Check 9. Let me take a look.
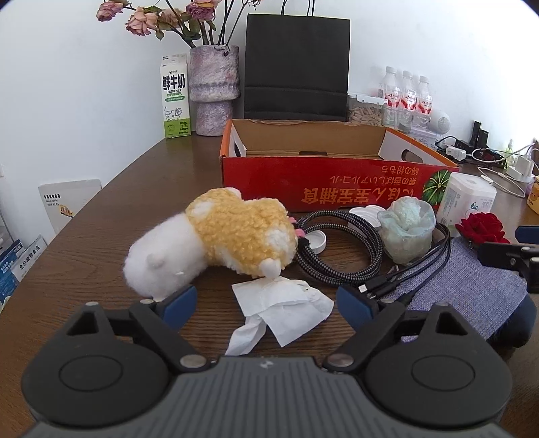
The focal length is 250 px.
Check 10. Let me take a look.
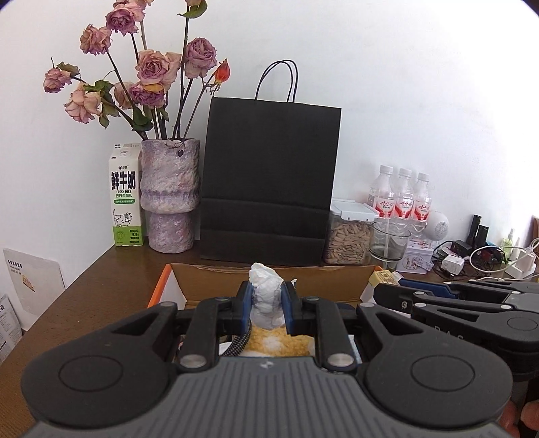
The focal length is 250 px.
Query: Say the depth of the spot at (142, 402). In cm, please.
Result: Approx. 4.0 cm.
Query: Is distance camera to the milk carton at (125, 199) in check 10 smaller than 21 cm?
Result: Nope.
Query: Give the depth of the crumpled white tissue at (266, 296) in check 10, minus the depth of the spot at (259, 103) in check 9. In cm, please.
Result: -42.8 cm.
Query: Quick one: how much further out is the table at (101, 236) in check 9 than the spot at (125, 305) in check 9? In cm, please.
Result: Approx. 7.7 cm.
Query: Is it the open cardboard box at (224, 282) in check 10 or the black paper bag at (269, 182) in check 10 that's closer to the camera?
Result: The open cardboard box.
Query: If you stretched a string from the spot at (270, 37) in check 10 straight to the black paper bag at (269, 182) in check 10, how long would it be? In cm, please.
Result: Approx. 36.1 cm.
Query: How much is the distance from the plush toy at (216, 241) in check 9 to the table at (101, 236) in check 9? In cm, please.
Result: Approx. 17.9 cm.
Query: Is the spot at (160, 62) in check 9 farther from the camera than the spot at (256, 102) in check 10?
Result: Yep.
